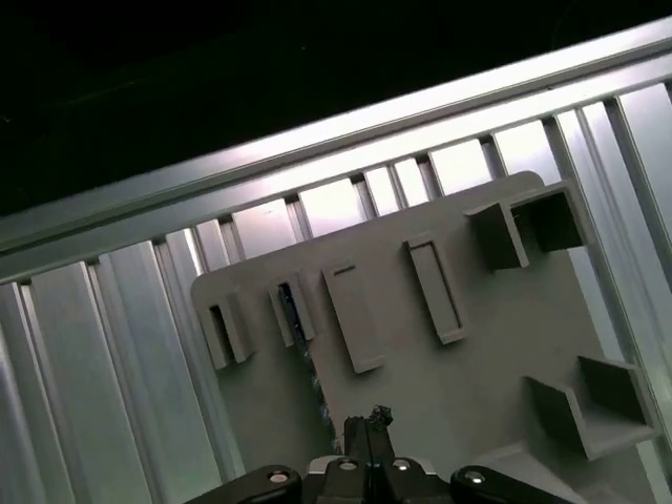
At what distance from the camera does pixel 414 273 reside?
9.01 inches

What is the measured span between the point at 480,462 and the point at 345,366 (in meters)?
0.087

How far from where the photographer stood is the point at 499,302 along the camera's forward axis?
0.757 feet

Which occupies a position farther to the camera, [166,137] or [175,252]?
[166,137]

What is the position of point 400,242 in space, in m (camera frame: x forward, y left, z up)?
(0.231, -0.037, 0.009)

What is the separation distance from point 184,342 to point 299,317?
73 millimetres

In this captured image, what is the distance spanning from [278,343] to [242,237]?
0.205 feet

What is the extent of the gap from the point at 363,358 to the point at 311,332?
0.033 metres

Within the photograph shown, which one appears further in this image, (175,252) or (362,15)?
(362,15)

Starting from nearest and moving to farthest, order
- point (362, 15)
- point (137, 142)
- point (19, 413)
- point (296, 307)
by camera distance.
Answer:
point (296, 307) < point (19, 413) < point (137, 142) < point (362, 15)

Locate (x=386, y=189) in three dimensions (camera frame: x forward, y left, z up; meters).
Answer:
(0.239, -0.030, 0.039)

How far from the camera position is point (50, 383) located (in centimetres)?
22.8

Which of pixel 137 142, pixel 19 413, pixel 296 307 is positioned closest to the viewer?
pixel 296 307

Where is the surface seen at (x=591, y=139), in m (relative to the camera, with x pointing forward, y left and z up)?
(0.245, -0.153, 0.071)

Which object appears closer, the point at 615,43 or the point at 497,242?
the point at 497,242

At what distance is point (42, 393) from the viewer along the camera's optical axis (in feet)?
0.747

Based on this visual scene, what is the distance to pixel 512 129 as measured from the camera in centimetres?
24.3

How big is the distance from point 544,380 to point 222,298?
18.0 cm

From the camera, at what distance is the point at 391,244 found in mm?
231

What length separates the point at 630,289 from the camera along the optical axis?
0.240 m

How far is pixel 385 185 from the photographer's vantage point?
23.9cm

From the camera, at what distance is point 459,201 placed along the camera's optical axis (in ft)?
0.768

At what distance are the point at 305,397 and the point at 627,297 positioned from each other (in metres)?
0.194
